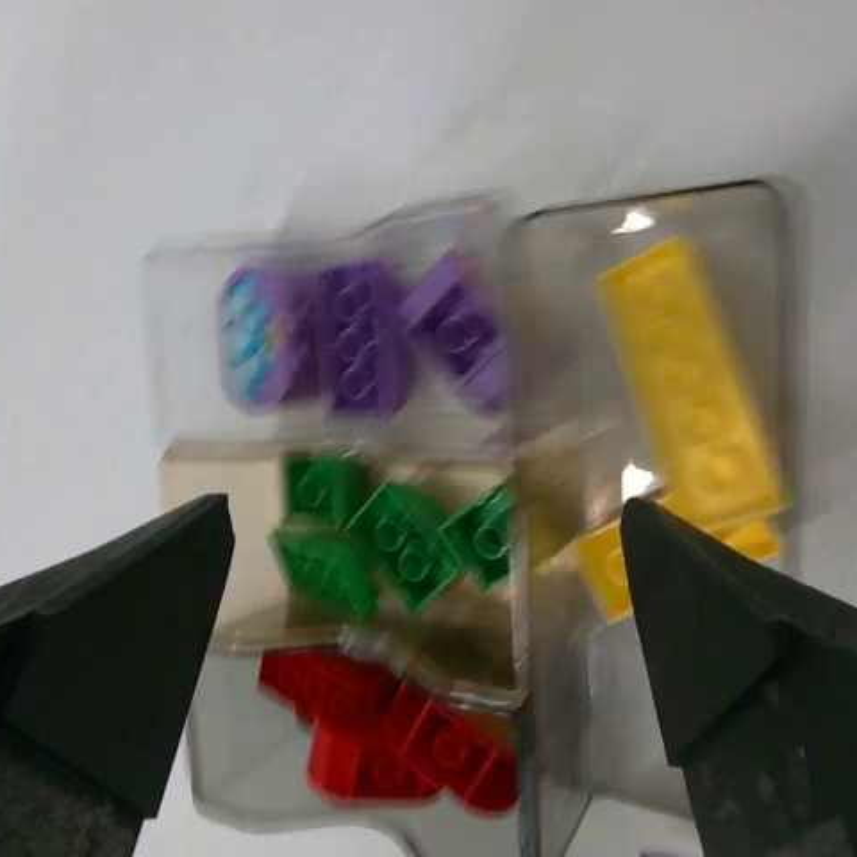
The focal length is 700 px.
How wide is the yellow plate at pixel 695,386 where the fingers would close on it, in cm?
~3.3 centimeters
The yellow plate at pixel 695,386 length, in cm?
~9.2 centimeters
